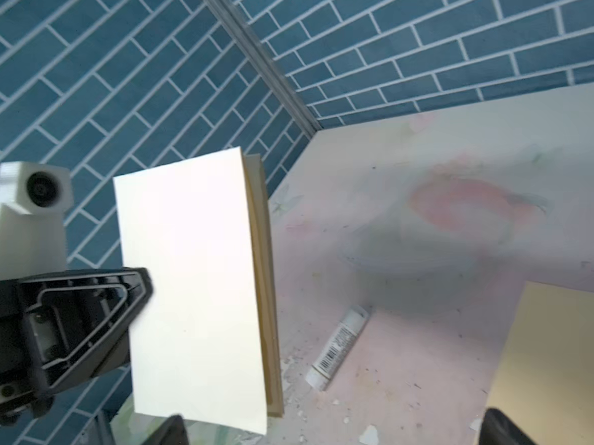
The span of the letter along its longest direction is 0.13 m.
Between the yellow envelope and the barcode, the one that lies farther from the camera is the barcode.
